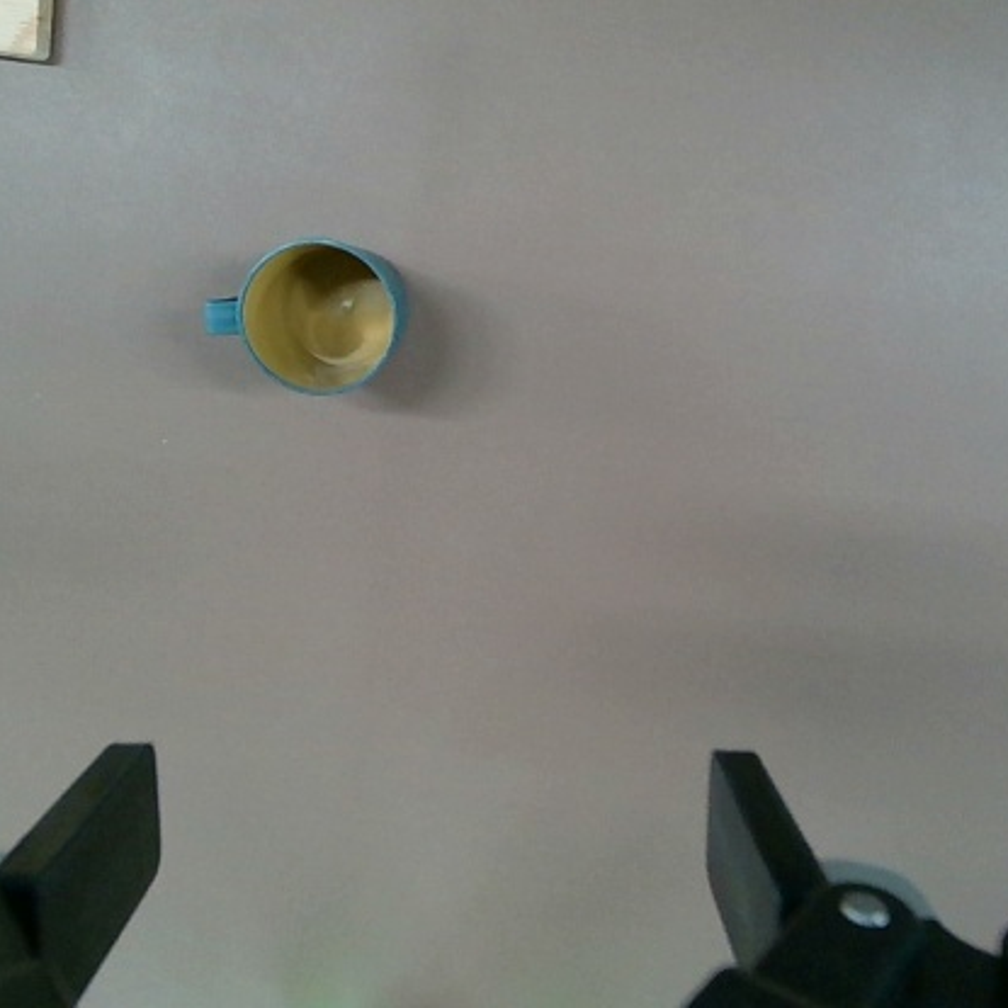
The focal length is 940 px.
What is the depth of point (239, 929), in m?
0.660
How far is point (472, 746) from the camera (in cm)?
63.2
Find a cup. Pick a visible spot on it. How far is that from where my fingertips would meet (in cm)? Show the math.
Where the fingertips would meet: at (442, 771), depth ≈ 16.4 cm
Cup: at (316, 319), depth ≈ 57.8 cm
Ahead = object depth − fingertip depth = 57.8 − 16.4 = 41.4 cm
Right of the fingertips ≈ -10.4 cm
Down from the fingertips ≈ -12.7 cm
Total distance = √(ahead² + right² + down²) = √(41.4² + (-10.4)² + (-12.7)²) = 44.5 cm
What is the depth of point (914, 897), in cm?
65.1
